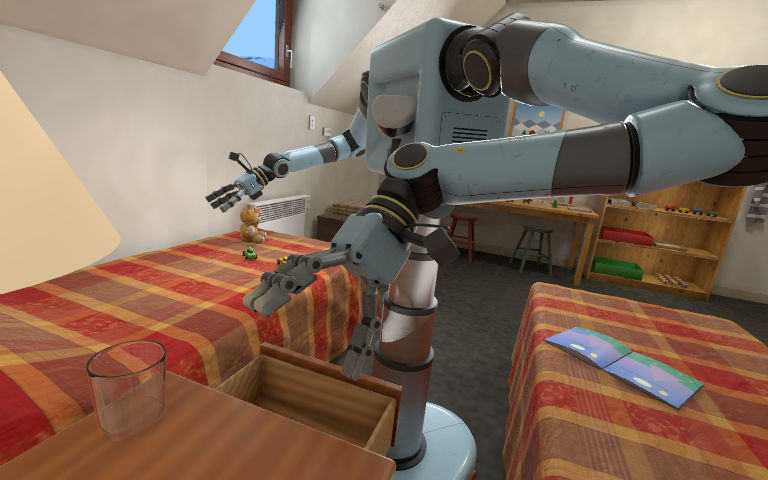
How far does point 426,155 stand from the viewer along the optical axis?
0.403 meters

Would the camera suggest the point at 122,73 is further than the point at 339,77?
No

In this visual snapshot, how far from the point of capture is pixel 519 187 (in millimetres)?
380

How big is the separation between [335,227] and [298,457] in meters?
2.786

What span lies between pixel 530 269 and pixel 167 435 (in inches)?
149.09

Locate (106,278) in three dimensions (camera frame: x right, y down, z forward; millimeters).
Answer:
(-1052, 146, 1388)

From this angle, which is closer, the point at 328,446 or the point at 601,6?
the point at 328,446

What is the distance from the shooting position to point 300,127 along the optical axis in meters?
2.830

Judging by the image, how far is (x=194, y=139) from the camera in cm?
195.6

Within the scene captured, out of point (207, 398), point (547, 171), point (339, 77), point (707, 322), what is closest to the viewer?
point (547, 171)

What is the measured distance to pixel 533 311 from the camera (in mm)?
1553

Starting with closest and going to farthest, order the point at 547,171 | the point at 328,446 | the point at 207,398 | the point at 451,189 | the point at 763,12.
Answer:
the point at 547,171
the point at 451,189
the point at 328,446
the point at 207,398
the point at 763,12

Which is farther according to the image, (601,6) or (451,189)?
(601,6)

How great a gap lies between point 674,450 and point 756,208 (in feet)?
12.199

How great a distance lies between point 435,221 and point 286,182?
2142 mm

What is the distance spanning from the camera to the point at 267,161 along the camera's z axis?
3.772 feet

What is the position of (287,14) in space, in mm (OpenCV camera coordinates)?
(-710, -1659, 2693)

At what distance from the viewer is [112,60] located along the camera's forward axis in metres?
1.517

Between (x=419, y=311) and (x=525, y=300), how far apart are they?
2.327 metres

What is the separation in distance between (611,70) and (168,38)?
1846 millimetres

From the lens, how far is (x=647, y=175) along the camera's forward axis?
1.104ft

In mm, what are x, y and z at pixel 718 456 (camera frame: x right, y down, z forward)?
(740, 479, 810)

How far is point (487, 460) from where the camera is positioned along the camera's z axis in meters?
1.360
